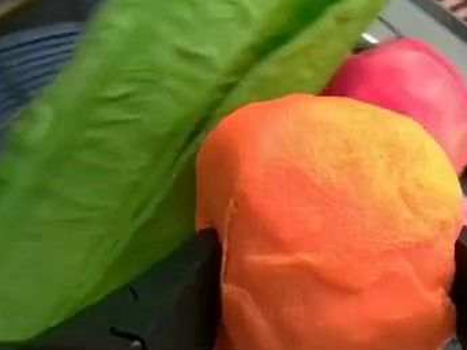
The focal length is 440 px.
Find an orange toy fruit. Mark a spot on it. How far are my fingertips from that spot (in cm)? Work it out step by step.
Where the fingertips would meet: at (343, 251), depth ~ 10.9 cm
Orange toy fruit: at (332, 200), depth ~ 8.5 cm
Forward = object depth - fingertip depth = 8.5 - 10.9 = -2.4 cm
Right of the fingertips ~ -0.4 cm
Down from the fingertips ~ -1.4 cm
Total distance = sqrt(forward**2 + right**2 + down**2) = sqrt((-2.4)**2 + (-0.4)**2 + (-1.4)**2) = 2.8 cm
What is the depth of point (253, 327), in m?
0.083
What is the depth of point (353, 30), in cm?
12.6
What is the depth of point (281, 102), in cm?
9.4
